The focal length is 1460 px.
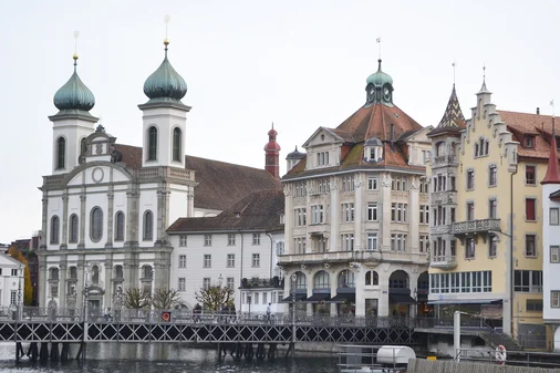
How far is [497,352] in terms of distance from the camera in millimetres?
72982

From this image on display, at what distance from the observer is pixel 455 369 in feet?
229

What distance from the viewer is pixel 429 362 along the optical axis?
7250 centimetres

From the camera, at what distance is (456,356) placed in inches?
2864

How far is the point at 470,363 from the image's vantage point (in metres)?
69.1

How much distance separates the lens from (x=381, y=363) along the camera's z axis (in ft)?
256
